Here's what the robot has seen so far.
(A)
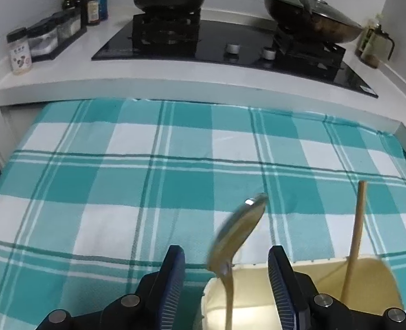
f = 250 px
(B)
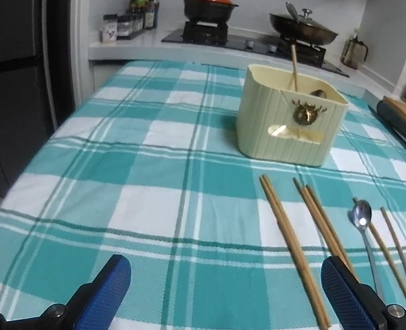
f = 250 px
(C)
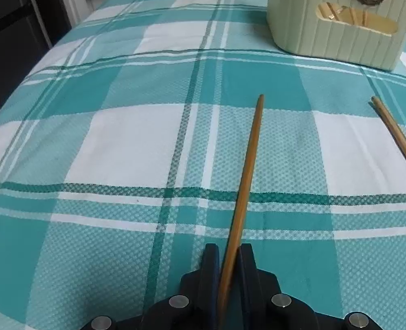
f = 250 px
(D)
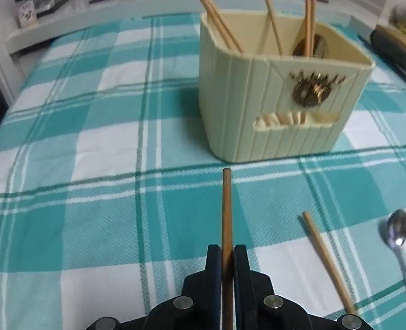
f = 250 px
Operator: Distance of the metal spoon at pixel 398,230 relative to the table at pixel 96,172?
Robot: Straight line: 32.4 cm.
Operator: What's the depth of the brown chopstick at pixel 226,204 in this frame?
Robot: It's roughly 14.2 cm from the lens.
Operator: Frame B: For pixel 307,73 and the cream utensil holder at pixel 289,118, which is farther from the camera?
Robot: Pixel 307,73, I'd say.
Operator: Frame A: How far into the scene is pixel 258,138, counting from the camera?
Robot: Around 44.2 cm.
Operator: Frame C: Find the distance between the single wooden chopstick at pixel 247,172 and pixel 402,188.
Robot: That's roughly 10.9 cm.
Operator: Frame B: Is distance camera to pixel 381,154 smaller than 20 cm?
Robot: No.
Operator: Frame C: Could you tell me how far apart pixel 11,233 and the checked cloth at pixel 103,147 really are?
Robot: It comes to 9.6 cm.
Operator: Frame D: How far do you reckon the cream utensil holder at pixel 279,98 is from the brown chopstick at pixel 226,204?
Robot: approx 11.1 cm
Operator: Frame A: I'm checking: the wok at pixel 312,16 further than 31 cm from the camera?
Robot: Yes.
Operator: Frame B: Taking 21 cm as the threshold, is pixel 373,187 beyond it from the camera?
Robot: Yes.
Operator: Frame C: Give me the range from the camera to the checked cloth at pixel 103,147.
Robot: Roughly 17.4 cm.
